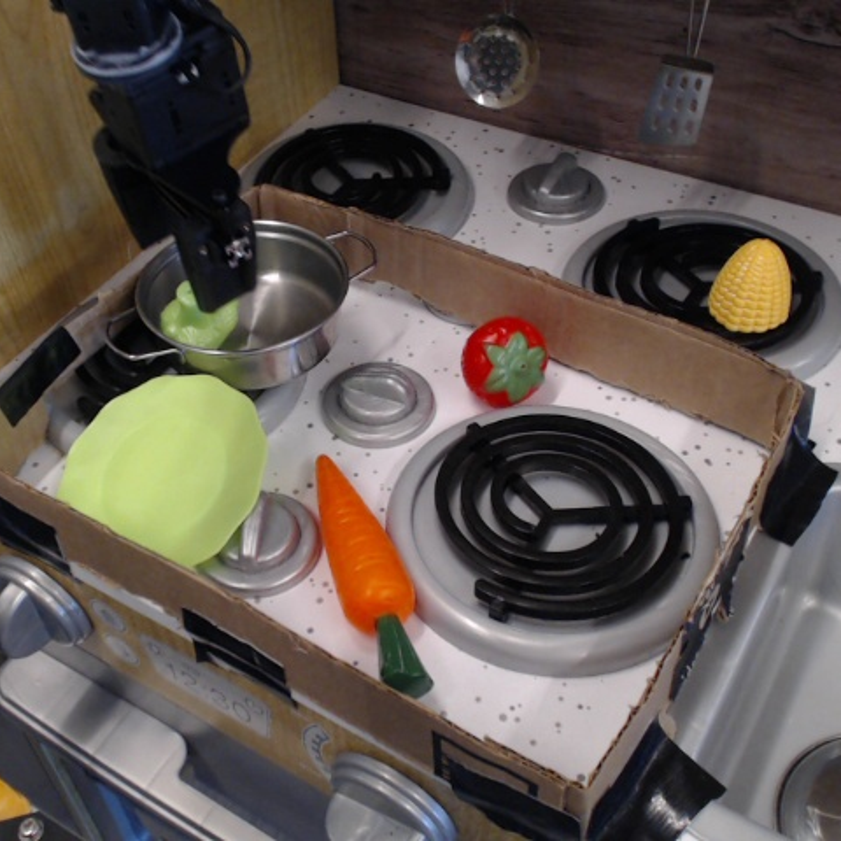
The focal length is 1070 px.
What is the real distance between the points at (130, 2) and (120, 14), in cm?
0.7
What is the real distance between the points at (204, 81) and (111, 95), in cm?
3.5
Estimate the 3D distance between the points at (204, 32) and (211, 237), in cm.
7.4
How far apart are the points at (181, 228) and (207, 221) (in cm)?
1.1
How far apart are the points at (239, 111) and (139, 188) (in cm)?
7.1
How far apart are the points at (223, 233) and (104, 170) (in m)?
0.079
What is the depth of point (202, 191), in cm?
39.4
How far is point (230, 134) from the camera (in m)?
0.414
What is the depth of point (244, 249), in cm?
40.9
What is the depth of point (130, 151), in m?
0.414
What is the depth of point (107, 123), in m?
0.427
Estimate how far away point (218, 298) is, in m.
0.436
